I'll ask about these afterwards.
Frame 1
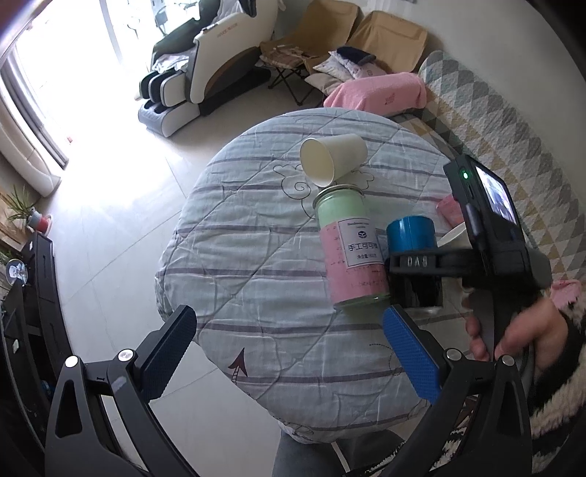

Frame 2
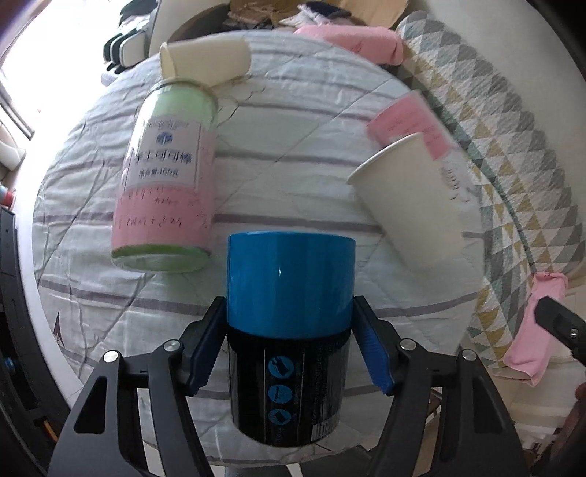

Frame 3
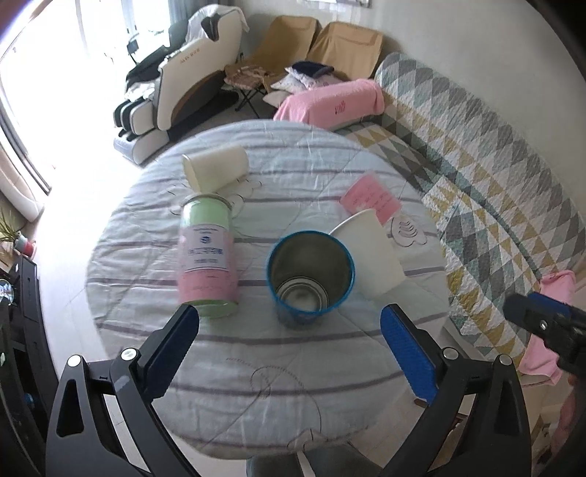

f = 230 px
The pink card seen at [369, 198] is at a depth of 274mm.
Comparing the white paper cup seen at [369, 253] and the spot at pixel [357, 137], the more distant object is the spot at pixel [357, 137].
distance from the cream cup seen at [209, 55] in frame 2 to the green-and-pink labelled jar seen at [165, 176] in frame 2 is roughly 159mm
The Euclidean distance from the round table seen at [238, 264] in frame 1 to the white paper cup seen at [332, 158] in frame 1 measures 179mm.
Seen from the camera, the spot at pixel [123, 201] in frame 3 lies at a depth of 326mm.
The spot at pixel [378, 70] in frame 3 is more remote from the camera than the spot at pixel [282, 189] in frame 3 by 573mm.
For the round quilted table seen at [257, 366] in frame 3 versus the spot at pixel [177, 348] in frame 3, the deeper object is the round quilted table seen at [257, 366] in frame 3.
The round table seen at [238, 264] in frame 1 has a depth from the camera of 275mm.
